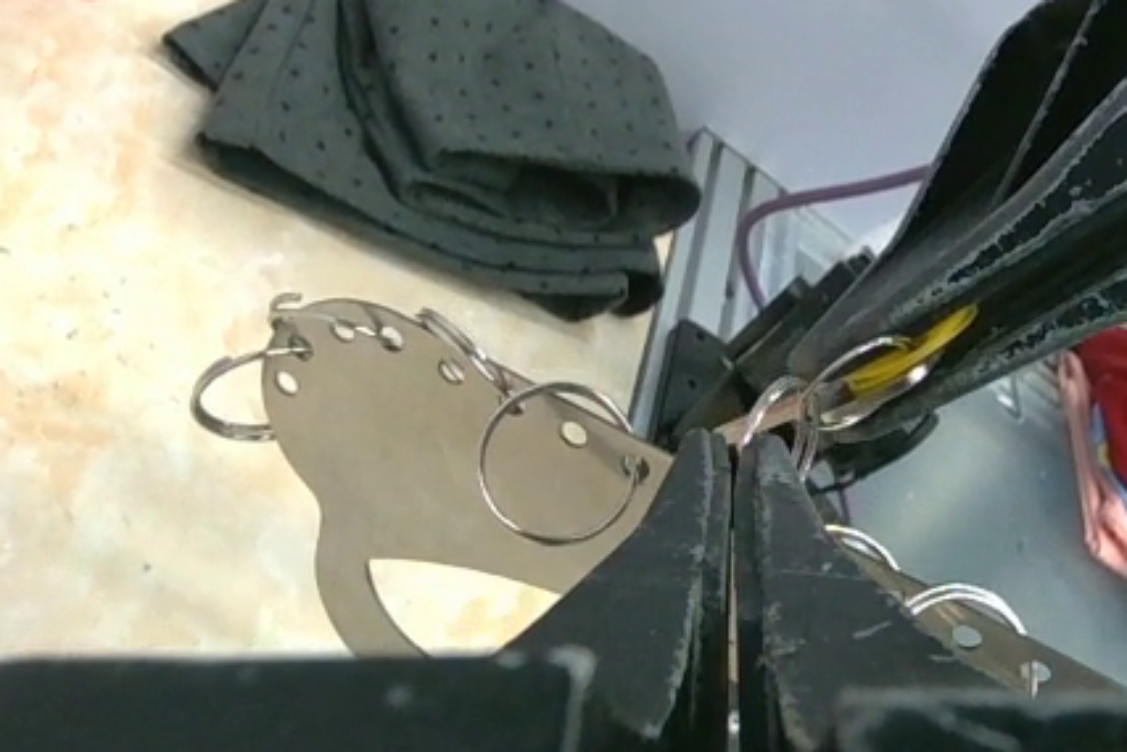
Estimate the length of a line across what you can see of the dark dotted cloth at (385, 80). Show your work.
Physical size ≈ 25.3 cm
Edges: (221, 7), (687, 215)
Size in the image = sqrt((687 - 221)^2 + (215 - 7)^2) = 510 px
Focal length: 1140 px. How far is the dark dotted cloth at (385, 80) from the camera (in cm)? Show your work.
Distance from the camera = focal length * physical size / size in the image = 1140 * 25.3 / 510 = 56.6 cm
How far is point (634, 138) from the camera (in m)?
0.61
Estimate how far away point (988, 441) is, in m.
0.80
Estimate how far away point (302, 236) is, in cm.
50.9
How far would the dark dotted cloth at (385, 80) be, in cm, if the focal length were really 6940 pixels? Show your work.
Distance from the camera = focal length * physical size / size in the image = 6940 * 25.3 / 510 = 344.3 cm
